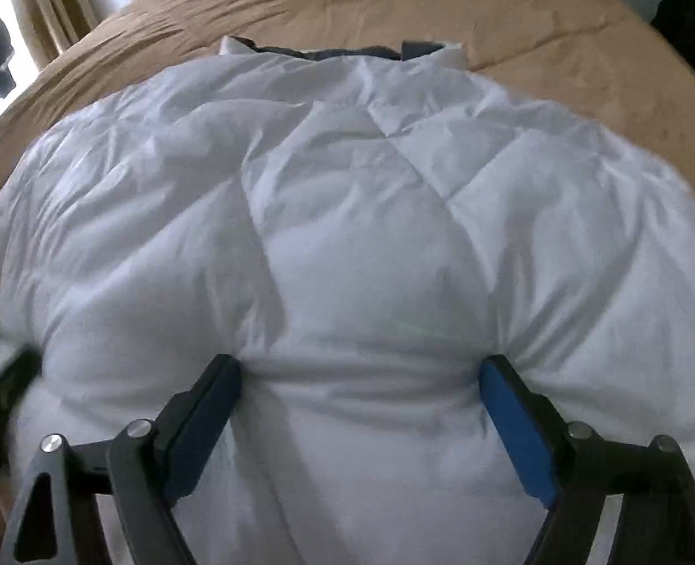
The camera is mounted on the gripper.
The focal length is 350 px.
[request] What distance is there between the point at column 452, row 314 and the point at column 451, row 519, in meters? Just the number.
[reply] 0.068
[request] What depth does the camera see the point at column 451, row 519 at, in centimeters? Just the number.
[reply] 8.5
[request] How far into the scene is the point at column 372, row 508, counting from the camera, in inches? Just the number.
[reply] 3.6
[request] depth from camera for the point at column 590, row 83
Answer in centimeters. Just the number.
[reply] 29.0
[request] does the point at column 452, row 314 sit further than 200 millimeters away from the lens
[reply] No
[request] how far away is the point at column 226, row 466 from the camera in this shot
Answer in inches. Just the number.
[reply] 4.0
